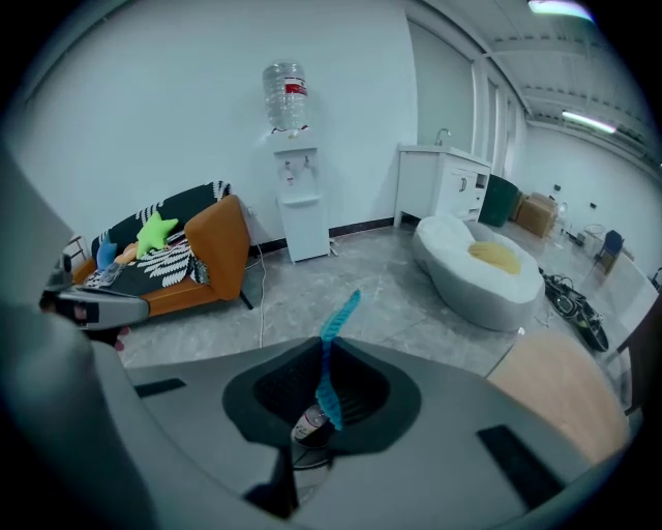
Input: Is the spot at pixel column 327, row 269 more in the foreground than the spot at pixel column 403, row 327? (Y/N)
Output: N.
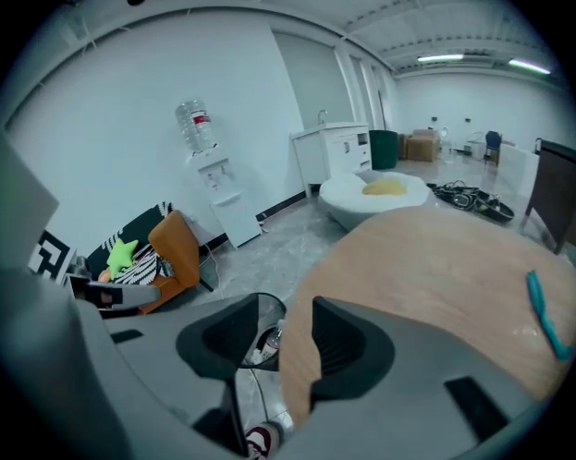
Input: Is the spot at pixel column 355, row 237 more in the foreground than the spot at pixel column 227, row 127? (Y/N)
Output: Y.
